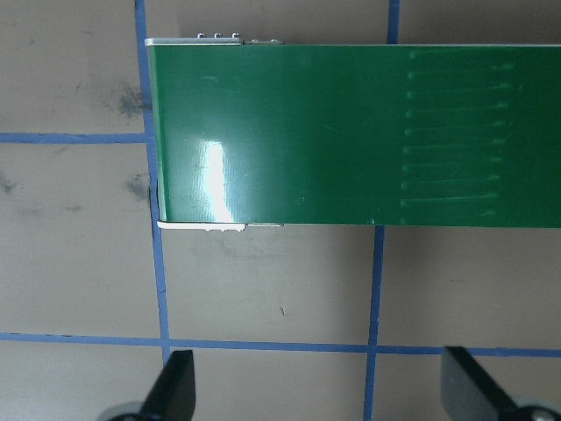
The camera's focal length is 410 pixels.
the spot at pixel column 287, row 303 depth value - 46 cm
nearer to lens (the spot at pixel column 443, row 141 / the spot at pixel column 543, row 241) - The spot at pixel column 443, row 141
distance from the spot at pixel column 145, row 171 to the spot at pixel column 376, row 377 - 35 cm
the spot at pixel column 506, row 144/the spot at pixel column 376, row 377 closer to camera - The spot at pixel column 506, row 144
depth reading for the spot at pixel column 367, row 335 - 46 cm
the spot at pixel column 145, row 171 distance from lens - 43 cm
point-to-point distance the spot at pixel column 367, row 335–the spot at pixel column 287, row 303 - 10 cm
